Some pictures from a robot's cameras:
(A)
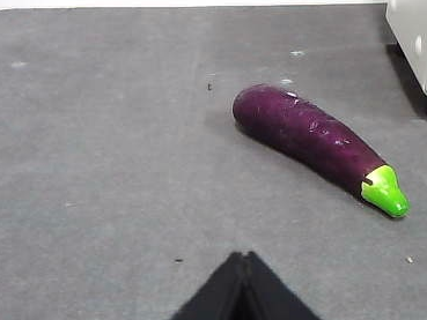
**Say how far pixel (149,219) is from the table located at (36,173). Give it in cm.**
10.6 centimeters

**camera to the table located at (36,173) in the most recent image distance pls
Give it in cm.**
39.0 centimeters

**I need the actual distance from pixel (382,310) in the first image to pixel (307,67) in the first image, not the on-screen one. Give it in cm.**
32.3 centimeters

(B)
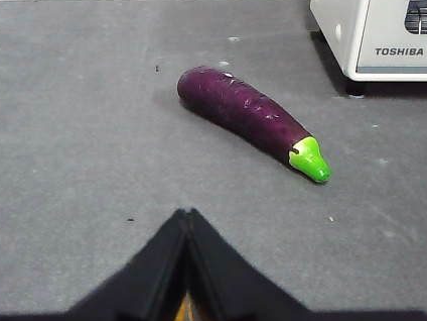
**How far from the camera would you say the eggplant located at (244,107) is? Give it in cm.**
36.7 centimeters

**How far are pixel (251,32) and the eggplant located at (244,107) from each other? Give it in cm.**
25.8 centimeters

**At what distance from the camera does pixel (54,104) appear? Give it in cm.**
43.1 centimeters

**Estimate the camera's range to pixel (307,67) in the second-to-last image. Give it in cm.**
53.7 centimeters

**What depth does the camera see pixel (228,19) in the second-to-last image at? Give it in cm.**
68.4 centimeters

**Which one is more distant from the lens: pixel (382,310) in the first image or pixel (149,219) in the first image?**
pixel (149,219) in the first image

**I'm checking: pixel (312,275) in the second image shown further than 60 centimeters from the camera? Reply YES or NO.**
NO

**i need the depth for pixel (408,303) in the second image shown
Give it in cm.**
25.8 centimeters

